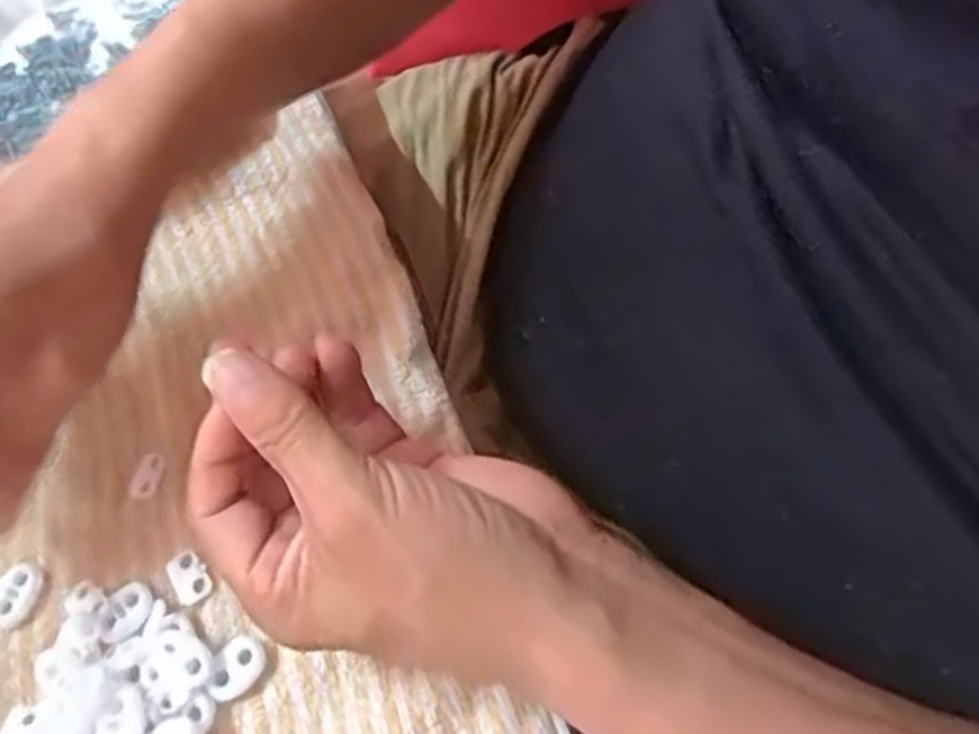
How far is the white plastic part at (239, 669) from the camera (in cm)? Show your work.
Edge pixels: (239, 634), (238, 699)
Real size ≈ 2.2 cm
Apparent size = √((239 − 238)² + (699 − 634)²) = 65 px
Focal length ≈ 860 px
Depth = focal length × real size / apparent size = 860 × 2.2 / 65 = 29.1 cm
